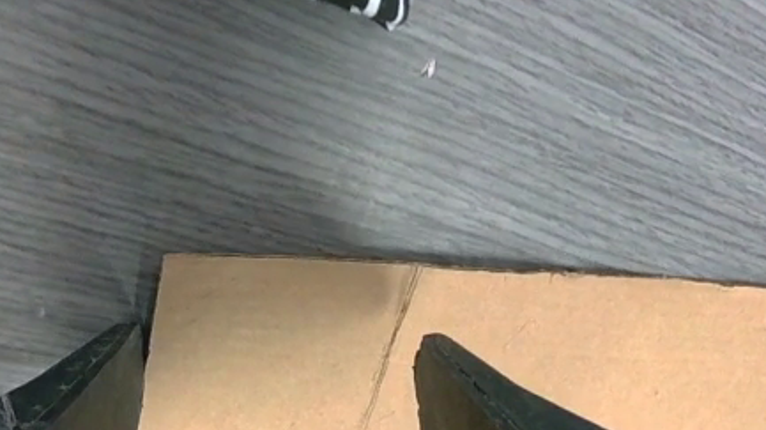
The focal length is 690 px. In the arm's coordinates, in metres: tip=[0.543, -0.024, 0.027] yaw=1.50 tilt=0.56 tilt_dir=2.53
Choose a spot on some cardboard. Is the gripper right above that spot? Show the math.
Cardboard: pixel (280, 360)
Where the gripper would land: (264, 320)
Offset right in the picture ≈ 0.004 m
Offset up in the picture ≈ -0.011 m
Picture right, in the arm's axes = (cos(yaw), sin(yaw)) = (cos(1.50), sin(1.50)) = (0.071, 0.997)
Picture up, in the arm's axes = (-sin(yaw), cos(yaw)) = (-0.997, 0.071)
Move = offset right * picture right + offset up * picture up = 0.004 * (0.071, 0.997) + (-0.011) * (-0.997, 0.071) = (0.011, 0.003) m
New position = tip + move = (0.543, -0.024) + (0.011, 0.003) = (0.554, -0.021) m
Distance to move = sqrt(0.011^2 + 0.003^2) = 0.011 m
Lined up (within 0.02 m)? 0.011 < 0.02, so yes
